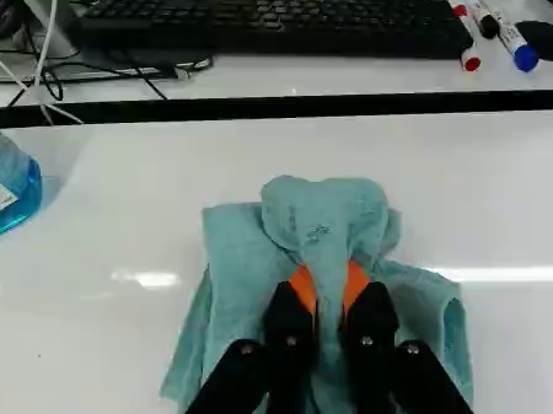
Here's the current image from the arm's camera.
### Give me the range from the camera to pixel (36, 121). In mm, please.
Relative to the camera, pixel (36, 121) sits at a depth of 354 mm.

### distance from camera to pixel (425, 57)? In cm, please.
Relative to the camera, pixel (425, 57) sits at a depth of 32.1 cm.

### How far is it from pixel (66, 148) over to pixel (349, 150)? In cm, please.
Going straight from pixel (66, 148) to pixel (349, 150) covers 26.4 cm.

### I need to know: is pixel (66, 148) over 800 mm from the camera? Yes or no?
No.

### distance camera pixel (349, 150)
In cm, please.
The distance between the lens and pixel (349, 150) is 26.9 cm.

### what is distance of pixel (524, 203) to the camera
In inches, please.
Pixel (524, 203) appears at a camera distance of 8.4 in.

